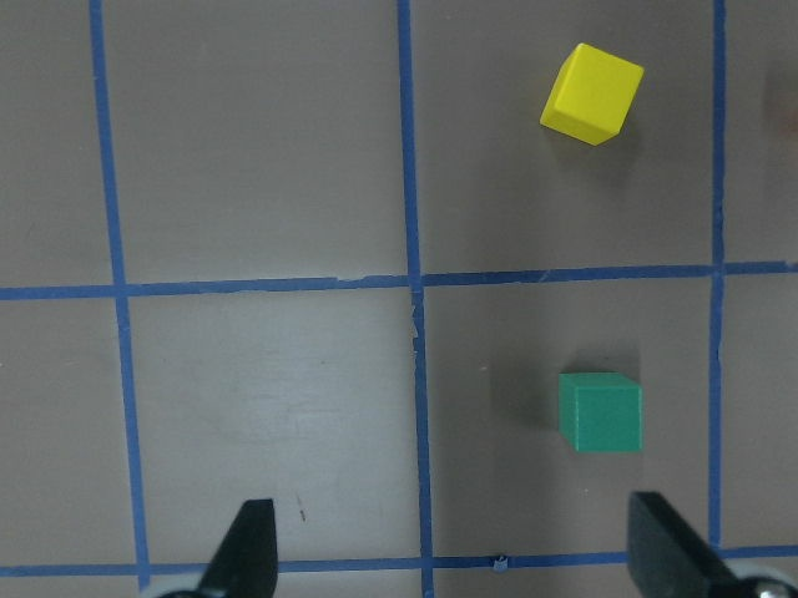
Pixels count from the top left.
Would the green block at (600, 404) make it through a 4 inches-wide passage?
Yep
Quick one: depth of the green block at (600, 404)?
431 millimeters
